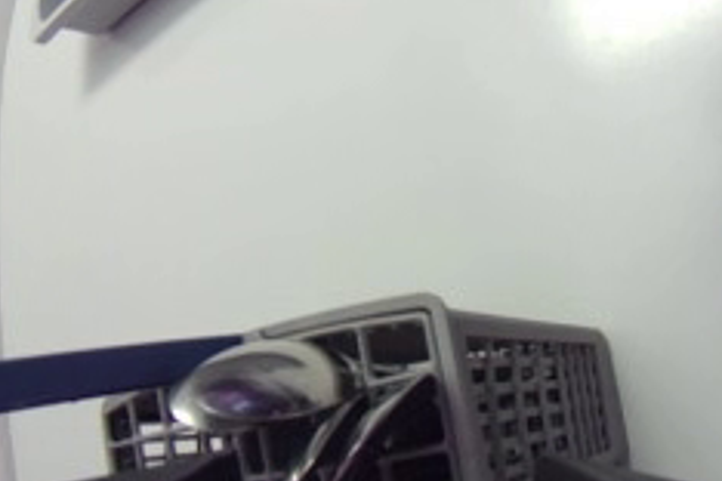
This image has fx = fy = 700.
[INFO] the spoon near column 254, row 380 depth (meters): 0.16
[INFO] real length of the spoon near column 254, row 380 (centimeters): 4
